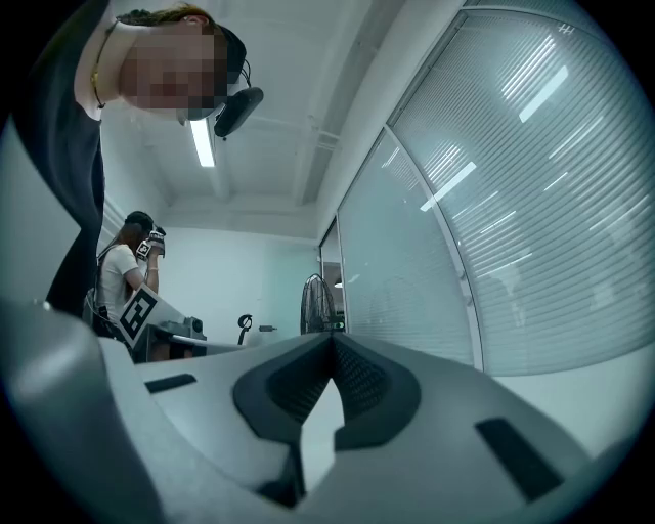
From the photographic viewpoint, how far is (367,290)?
1.118 meters

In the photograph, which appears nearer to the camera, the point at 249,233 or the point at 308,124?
the point at 308,124

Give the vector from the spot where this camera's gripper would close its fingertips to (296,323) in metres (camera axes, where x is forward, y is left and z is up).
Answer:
(1.928, 0.490, -0.876)

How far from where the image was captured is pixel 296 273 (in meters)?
2.334

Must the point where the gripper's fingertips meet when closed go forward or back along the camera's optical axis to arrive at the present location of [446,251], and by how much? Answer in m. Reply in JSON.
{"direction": "forward", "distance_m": 0.443}

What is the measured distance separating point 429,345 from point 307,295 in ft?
2.976

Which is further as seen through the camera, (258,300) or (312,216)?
(312,216)

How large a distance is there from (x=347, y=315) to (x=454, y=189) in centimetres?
127.0

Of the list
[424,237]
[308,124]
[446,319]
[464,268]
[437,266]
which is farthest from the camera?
[308,124]

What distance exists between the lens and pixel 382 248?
0.989m

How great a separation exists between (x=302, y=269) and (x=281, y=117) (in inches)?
88.31

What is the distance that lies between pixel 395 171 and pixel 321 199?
1.907 meters

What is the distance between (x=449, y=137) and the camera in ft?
1.600

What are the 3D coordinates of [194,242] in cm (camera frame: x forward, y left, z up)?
(209.5, 230.8, 26.5)

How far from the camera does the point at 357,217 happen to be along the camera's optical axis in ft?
4.425

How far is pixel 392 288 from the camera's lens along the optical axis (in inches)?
34.09

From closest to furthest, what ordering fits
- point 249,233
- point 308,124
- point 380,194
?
1. point 380,194
2. point 308,124
3. point 249,233

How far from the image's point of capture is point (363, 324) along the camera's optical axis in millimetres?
1128

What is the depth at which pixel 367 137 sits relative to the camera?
3.761ft

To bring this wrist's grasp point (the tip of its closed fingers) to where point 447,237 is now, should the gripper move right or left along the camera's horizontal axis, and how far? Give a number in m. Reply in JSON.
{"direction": "right", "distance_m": 0.478}

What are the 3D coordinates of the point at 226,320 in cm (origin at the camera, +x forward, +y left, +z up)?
(182.0, 146.5, -88.2)

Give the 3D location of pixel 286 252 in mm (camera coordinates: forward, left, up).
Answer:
(2441, 741, 89)

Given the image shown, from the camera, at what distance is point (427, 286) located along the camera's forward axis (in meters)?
0.636

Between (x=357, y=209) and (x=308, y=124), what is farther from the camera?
(x=308, y=124)

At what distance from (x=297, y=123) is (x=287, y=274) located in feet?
7.245

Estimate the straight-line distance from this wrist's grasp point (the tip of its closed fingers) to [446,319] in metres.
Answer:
0.657

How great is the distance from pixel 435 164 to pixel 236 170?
2897 mm
